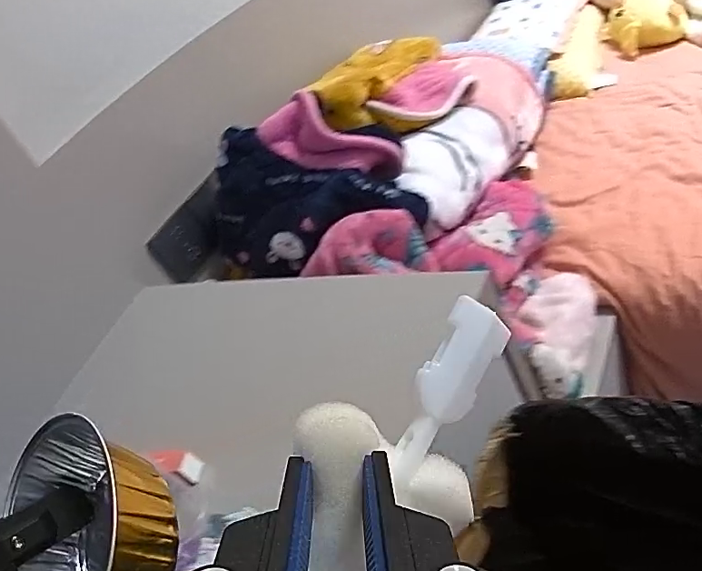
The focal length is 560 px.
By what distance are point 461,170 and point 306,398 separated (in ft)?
1.617

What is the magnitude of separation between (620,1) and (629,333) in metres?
1.004

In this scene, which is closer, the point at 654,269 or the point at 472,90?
the point at 654,269

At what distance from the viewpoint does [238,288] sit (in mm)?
573

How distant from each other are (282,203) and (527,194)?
1.208 ft

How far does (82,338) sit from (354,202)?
380 millimetres

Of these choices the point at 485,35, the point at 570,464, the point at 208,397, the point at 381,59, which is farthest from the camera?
the point at 485,35

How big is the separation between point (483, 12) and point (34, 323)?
1.515 meters

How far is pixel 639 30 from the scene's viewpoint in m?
1.078

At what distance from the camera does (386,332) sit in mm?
407

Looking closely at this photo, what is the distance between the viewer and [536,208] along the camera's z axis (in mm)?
760

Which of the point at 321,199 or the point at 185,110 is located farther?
the point at 185,110

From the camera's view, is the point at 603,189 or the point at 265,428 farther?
the point at 603,189

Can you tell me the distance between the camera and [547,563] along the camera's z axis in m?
0.422

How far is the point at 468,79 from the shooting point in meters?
0.838

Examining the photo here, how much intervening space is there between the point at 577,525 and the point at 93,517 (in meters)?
0.396

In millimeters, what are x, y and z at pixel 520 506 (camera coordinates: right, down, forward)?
(141, 179, 417)

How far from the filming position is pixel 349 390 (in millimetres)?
379

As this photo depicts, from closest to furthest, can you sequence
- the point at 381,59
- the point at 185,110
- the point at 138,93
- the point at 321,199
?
the point at 321,199, the point at 138,93, the point at 185,110, the point at 381,59

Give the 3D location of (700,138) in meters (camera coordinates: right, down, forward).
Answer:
(0.606, -0.268, 0.810)

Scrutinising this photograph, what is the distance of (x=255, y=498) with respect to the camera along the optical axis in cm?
34.6

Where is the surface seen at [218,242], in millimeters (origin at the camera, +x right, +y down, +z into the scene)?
(-194, -65, 802)

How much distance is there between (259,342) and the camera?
478 millimetres
